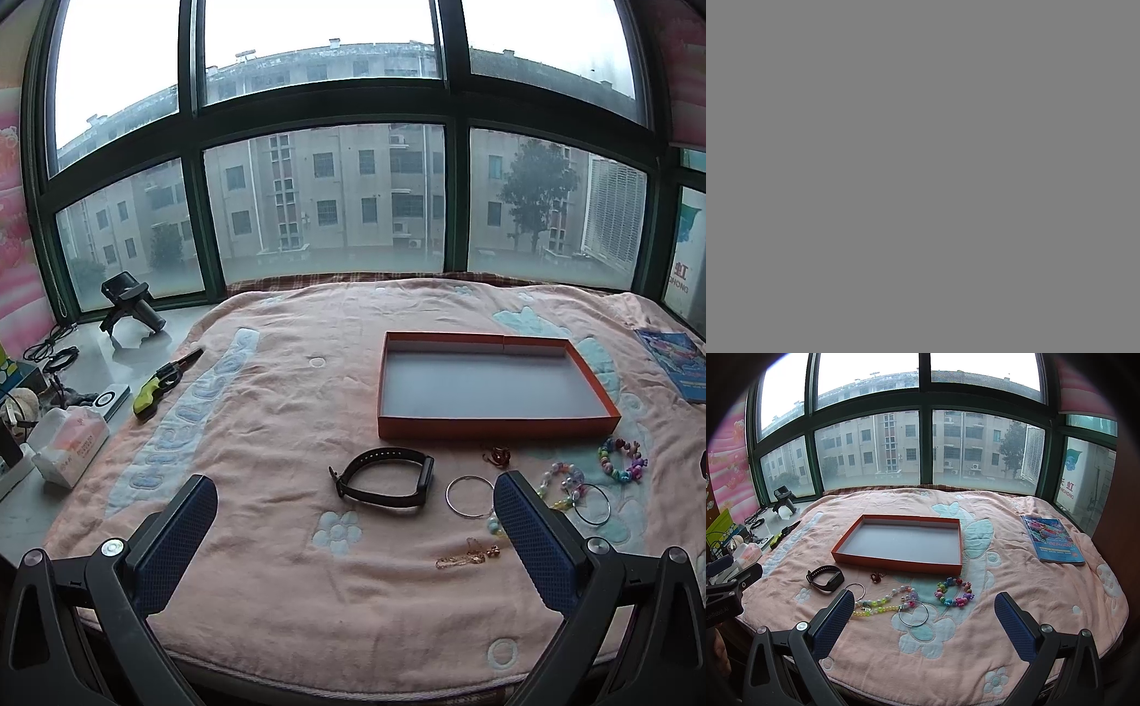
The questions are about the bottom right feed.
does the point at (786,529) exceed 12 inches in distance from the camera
yes
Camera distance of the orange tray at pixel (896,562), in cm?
32.9 centimetres
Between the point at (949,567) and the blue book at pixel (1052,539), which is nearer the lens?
the point at (949,567)
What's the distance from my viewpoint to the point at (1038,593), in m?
0.261 metres
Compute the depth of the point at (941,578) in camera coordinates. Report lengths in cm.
32.2 centimetres
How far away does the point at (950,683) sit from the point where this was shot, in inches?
5.8 inches
